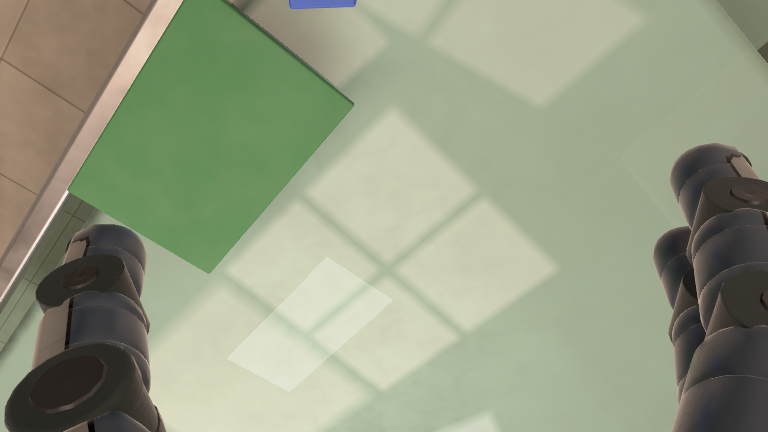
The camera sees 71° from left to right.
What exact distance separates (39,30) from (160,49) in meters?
1.044

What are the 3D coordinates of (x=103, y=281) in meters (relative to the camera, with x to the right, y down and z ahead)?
(-0.051, 0.012, 0.099)

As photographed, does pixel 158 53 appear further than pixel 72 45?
No

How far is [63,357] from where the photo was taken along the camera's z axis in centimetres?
8.2

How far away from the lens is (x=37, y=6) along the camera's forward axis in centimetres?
117.4

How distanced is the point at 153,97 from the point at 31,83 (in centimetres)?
108.9

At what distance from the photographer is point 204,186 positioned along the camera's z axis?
0.458 m

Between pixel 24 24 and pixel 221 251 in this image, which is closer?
pixel 221 251

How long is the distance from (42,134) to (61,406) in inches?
59.41

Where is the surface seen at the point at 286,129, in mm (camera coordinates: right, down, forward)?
(-77, -69, 430)

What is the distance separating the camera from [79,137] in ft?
1.552

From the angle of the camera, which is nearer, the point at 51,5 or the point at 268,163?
the point at 268,163

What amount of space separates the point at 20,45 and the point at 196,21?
1105 mm

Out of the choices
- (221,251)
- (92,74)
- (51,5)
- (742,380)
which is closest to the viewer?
(742,380)

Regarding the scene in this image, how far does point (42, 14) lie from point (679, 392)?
4.693 feet

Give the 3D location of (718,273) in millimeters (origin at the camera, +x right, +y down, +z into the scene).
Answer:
(48, 8, 78)

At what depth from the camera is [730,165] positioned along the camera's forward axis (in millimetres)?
98

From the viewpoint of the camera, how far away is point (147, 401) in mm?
83

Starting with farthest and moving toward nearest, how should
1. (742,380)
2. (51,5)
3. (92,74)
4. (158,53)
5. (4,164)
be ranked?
(4,164), (92,74), (51,5), (158,53), (742,380)

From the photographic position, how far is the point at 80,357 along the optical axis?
0.264 ft

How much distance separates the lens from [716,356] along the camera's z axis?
6.4 cm

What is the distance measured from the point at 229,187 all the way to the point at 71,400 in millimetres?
398

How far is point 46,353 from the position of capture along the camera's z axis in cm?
8.4
